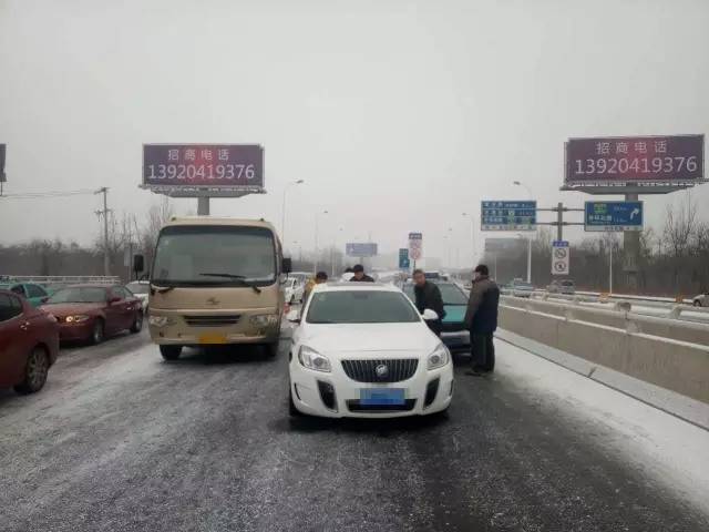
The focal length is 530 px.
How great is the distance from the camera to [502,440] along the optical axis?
207 inches

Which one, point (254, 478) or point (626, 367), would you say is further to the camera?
point (626, 367)

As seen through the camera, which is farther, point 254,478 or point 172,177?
point 172,177

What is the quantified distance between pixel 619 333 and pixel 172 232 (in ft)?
25.9

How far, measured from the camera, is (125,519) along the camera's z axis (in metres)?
3.48

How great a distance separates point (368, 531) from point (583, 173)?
3614 cm

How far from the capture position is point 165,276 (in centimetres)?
956

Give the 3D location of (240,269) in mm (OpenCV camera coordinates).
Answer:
(-2087, 71, 9789)

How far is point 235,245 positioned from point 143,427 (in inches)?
187

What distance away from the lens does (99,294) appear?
1384 cm

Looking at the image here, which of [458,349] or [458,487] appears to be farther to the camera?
[458,349]

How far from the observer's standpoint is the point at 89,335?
12.5m

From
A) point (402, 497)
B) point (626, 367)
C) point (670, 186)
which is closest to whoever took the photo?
point (402, 497)

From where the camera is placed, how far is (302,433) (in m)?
5.42

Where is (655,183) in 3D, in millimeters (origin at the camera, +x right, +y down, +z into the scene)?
(19165, -5259, 33938)

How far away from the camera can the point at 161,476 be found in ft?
13.9

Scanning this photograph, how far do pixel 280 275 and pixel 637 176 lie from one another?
1220 inches

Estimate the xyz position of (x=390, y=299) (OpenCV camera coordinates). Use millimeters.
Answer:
(498, 468, 7371)

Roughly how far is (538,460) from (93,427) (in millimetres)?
4498

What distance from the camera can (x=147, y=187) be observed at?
36.1m

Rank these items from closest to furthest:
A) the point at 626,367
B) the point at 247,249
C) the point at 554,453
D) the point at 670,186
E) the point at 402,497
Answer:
the point at 402,497, the point at 554,453, the point at 626,367, the point at 247,249, the point at 670,186

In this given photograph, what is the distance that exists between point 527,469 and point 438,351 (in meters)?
1.61

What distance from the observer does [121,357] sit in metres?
10.9
